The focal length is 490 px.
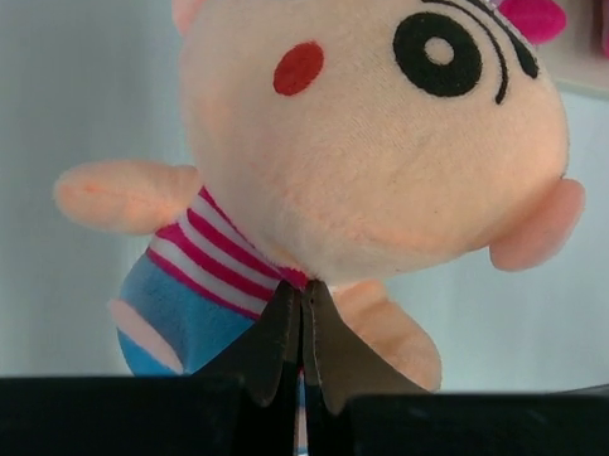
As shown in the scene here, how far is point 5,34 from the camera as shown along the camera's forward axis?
12.02 inches

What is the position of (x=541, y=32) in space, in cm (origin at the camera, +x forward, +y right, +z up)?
(34.4, 16.6, 13.7)

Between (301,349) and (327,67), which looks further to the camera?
(327,67)

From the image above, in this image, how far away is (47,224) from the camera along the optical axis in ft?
1.076

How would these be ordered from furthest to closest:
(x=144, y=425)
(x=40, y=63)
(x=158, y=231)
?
(x=40, y=63), (x=158, y=231), (x=144, y=425)

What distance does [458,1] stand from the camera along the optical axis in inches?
5.08

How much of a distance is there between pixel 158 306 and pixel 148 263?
0.044 feet

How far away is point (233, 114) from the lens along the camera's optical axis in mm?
121

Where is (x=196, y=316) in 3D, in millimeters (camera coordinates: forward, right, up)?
(141, -31, -26)

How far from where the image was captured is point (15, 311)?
0.328 meters

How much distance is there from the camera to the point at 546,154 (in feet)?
0.403

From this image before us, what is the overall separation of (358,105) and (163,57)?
0.878ft

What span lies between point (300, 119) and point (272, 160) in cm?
1.2

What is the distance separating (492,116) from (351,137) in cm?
3.5

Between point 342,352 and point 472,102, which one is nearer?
point 342,352

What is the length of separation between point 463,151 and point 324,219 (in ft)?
0.120

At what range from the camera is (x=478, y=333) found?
0.478 meters

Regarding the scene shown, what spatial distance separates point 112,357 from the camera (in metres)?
0.355

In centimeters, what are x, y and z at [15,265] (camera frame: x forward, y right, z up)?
(32.4, -19.3, -2.5)

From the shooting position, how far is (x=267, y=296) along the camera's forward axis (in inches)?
5.39

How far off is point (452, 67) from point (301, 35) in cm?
3.8

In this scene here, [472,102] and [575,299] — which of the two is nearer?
[472,102]

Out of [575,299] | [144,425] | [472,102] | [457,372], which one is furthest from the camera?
[575,299]
